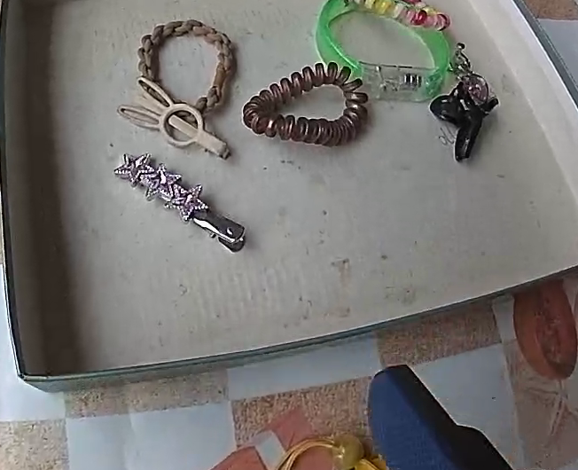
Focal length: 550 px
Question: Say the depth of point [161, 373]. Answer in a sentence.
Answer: Measured from the camera, point [161, 373] is 178 mm away.

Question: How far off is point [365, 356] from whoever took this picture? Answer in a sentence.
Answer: Seen from the camera, point [365, 356] lies at a depth of 223 mm.

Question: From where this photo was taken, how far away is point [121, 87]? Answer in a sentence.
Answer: Point [121, 87] sits 245 mm from the camera.

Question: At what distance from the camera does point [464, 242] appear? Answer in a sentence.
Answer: The scene depth at point [464, 242] is 251 mm.

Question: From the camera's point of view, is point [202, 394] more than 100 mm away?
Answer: yes

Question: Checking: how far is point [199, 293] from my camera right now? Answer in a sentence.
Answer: The camera is separated from point [199, 293] by 214 mm.

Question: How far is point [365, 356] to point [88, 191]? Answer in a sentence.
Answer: A string stretched from point [365, 356] to point [88, 191] would measure 136 mm.

